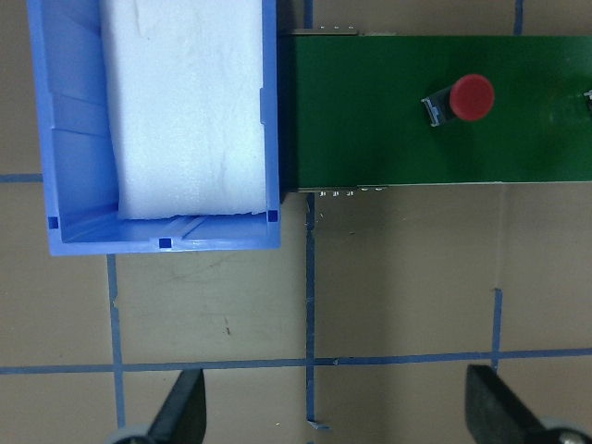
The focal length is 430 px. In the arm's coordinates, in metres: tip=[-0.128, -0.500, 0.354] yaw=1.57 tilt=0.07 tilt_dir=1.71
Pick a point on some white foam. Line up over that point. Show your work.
White foam: pixel (183, 59)
Spot straight below the gripper: (291, 240)
Offset right in the image ≈ -0.111 m
Offset up in the image ≈ 0.203 m
Image right, in the arm's axes = (cos(yaw), sin(yaw)) = (cos(1.57), sin(1.57)) = (0.001, 1.000)
Image up, in the arm's axes = (-sin(yaw), cos(yaw)) = (-1.000, 0.001)
Move = offset right × image right + offset up × image up = -0.111 × (0.001, 1.000) + 0.203 × (-1.000, 0.001) = (-0.203, -0.111) m
New position = tip + move = (-0.128, -0.500) + (-0.203, -0.111) = (-0.331, -0.611) m
Length of the move = √((-0.203)² + (-0.111)²) = 0.231 m
Already lined up (within 0.02 m)? 0.231 ≥ 0.02, so no
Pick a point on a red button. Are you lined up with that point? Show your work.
Red button: pixel (472, 92)
Spot straight below the gripper: (291, 240)
Offset right in the image ≈ 0.153 m
Offset up in the image ≈ 0.144 m
Image right, in the arm's axes = (cos(yaw), sin(yaw)) = (cos(1.57), sin(1.57)) = (0.001, 1.000)
Image up, in the arm's axes = (-sin(yaw), cos(yaw)) = (-1.000, 0.001)
Move = offset right × image right + offset up × image up = 0.153 × (0.001, 1.000) + 0.144 × (-1.000, 0.001) = (-0.144, 0.153) m
New position = tip + move = (-0.128, -0.500) + (-0.144, 0.153) = (-0.272, -0.347) m
Length of the move = √((-0.144)² + 0.153²) = 0.210 m
Lined up (within 0.02 m)? 0.210 ≥ 0.02, so no
